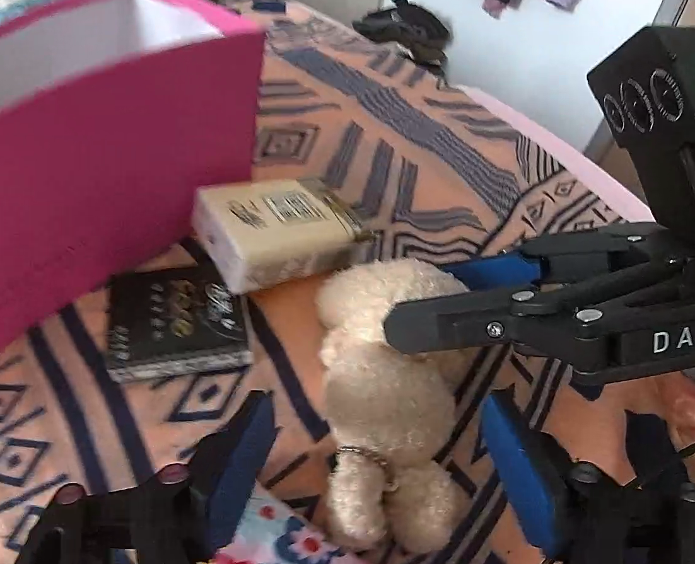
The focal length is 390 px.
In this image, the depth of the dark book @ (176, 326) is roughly 14.6 centimetres.
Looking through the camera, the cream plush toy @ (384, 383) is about 13.0 centimetres away.
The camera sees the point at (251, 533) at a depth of 9.7 centimetres.
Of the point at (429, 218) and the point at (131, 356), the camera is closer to the point at (131, 356).
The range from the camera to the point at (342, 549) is 10.0 centimetres.
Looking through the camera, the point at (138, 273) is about 15.9 centimetres away.
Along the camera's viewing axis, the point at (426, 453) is 12.6 centimetres out.
